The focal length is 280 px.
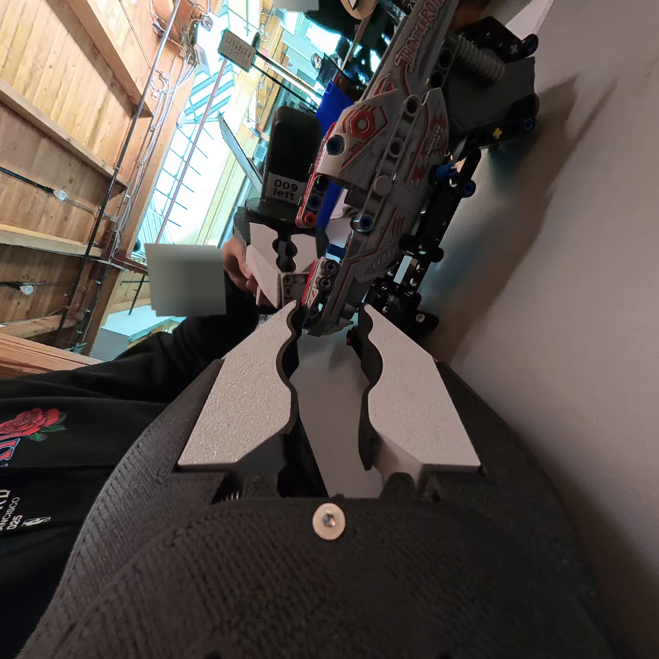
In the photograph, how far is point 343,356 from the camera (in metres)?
0.256

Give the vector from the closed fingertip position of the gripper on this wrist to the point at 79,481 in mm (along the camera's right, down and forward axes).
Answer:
(-223, 150, 94)

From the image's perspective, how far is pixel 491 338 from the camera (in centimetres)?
12.0

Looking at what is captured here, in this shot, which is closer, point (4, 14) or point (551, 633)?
point (551, 633)

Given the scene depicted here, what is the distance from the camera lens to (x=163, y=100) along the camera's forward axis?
15.088 feet

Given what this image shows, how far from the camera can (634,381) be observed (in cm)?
7.5

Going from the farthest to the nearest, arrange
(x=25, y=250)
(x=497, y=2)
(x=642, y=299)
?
(x=25, y=250) → (x=497, y=2) → (x=642, y=299)

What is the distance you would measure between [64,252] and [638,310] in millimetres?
5344

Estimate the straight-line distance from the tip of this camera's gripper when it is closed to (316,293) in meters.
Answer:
0.019

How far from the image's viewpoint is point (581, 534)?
73mm

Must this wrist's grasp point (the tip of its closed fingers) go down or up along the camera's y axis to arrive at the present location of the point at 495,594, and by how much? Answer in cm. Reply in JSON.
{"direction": "down", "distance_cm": 5.4}

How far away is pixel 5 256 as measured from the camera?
3.274 meters

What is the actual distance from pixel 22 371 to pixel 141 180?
17.562 ft

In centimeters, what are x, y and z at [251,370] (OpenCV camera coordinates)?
(-2.5, 1.3, 8.9)

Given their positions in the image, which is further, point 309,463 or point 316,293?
point 309,463

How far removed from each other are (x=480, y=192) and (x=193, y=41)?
20.617ft

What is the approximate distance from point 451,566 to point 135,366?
48.3cm

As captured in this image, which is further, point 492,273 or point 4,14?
point 4,14

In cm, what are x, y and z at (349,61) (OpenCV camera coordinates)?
(28.8, -384.8, 397.2)

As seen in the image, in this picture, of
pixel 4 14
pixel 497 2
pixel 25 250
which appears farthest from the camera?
pixel 25 250

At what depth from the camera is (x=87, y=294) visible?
15.565 feet

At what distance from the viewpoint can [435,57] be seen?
0.111 meters

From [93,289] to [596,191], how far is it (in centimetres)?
632.5

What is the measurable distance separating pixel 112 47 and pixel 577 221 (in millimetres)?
5297

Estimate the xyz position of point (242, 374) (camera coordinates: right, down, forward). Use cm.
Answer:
(-2.7, 1.4, 8.7)

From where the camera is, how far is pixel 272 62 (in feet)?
11.728

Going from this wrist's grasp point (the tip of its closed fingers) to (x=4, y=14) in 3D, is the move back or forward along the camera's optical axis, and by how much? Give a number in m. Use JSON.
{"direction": "forward", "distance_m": 2.220}
